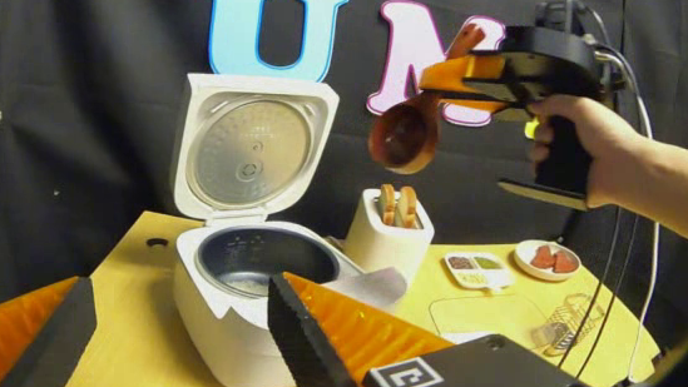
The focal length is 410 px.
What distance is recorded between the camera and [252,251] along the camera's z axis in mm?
657

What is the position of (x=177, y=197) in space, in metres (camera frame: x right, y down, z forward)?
(-0.236, 0.011, 0.541)

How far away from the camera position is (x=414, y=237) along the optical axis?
73.1 centimetres

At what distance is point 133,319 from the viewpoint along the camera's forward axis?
530 mm

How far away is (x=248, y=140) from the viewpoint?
0.56 m

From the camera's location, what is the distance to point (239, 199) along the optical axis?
62.4cm

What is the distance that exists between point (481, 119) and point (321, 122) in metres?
0.58

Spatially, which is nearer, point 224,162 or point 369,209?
point 224,162

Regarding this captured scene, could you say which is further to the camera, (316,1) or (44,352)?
(316,1)

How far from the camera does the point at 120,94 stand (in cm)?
76.4

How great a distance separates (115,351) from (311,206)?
635mm

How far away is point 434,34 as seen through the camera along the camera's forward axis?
0.91m

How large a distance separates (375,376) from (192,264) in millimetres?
464

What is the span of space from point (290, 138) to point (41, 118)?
63.4 centimetres

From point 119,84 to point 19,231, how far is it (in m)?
0.53

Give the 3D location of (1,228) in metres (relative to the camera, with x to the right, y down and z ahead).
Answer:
(-0.834, 0.162, 0.751)

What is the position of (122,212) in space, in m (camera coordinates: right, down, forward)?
(-0.552, 0.074, 0.911)

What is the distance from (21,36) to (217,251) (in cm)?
72.1

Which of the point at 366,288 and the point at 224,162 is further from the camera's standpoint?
the point at 224,162

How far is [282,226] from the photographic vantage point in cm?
67.4

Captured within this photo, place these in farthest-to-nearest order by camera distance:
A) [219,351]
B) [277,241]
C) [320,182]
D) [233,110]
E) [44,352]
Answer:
[320,182]
[277,241]
[233,110]
[219,351]
[44,352]

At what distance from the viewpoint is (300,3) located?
80.6 cm

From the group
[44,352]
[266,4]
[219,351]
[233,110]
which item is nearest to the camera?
[44,352]
